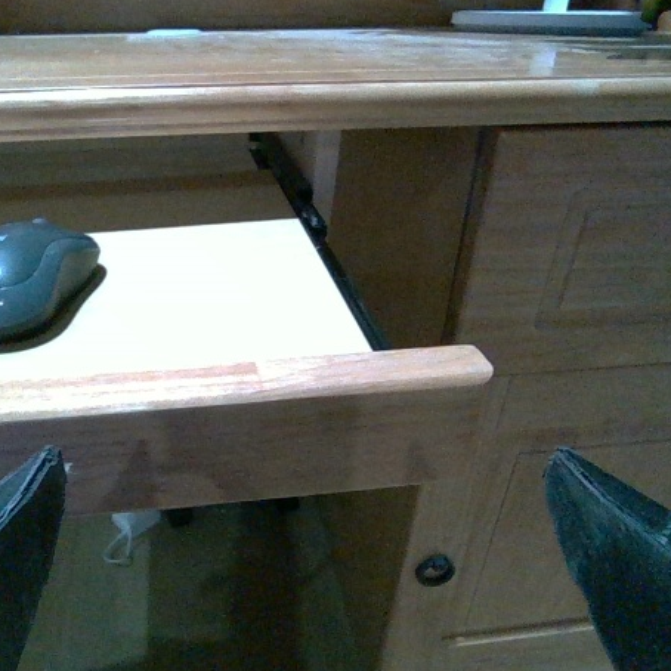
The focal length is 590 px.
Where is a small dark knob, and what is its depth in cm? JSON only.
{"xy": [436, 568], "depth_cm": 60.3}
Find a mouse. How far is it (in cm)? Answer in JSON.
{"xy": [6, 280], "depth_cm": 24.1}
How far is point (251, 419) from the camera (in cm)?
19.3
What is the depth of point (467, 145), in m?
0.404
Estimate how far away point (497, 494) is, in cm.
55.7
